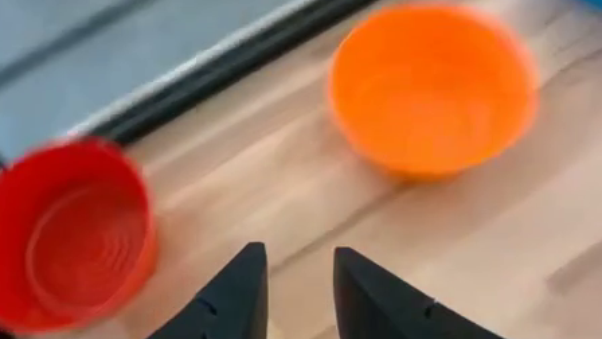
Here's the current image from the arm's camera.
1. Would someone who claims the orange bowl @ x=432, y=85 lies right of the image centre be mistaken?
no
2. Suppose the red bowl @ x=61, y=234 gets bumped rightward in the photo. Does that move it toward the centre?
yes
